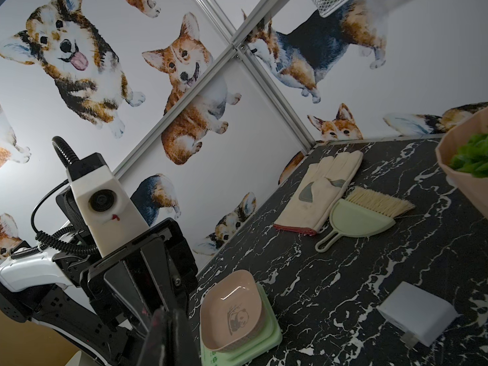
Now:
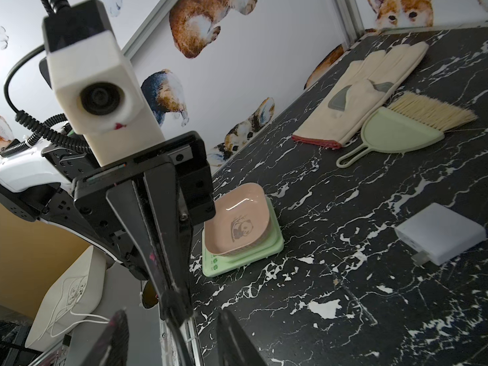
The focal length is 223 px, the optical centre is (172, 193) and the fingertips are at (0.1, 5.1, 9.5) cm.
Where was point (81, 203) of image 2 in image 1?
[92, 283]
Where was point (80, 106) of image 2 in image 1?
[89, 207]
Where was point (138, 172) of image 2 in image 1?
[136, 249]
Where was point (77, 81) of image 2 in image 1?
[87, 192]
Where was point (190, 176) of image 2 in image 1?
[174, 248]
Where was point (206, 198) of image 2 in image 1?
[190, 268]
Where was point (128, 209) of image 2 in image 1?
[122, 281]
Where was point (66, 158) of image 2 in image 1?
[74, 264]
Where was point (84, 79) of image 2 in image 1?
[91, 189]
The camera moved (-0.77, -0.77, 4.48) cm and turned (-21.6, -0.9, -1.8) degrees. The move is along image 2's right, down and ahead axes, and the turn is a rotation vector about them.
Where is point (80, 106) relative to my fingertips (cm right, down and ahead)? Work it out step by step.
Same point in image 1: (89, 207)
Lens distortion: small, but non-square pixels can throw off triangulation
Depth: about 9.4 cm
Right of the camera: about -3.9 cm
Down from the camera: about -3.5 cm
Offset = (right, down, depth) - fingertips = (-3.9, -3.5, 9.4) - (0.1, 5.1, 9.5) = (-4.0, -8.6, -0.1) cm
Would closing now pinch that exact spot? no
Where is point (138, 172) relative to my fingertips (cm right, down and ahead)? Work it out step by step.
Same point in image 1: (136, 249)
Lens distortion: small
Without the rotation = (136, 249) rotated by (21.6, 0.9, 1.8) degrees = (140, 163)
Parallax in y = 163 - 172 = -9 px, too small to triangulate
Depth: about 13.9 cm
Right of the camera = (x - centre x) * depth / focal length = (138 - 172) * 13.9 / 223 = -2.1 cm
Down from the camera = (y - centre y) * depth / focal length = (172 - 193) * 13.9 / 223 = -1.3 cm
Offset = (right, down, depth) - fingertips = (-2.1, -1.3, 13.9) - (0.1, 5.1, 9.5) = (-2.2, -6.4, 4.4) cm
Would closing now pinch that exact spot? no
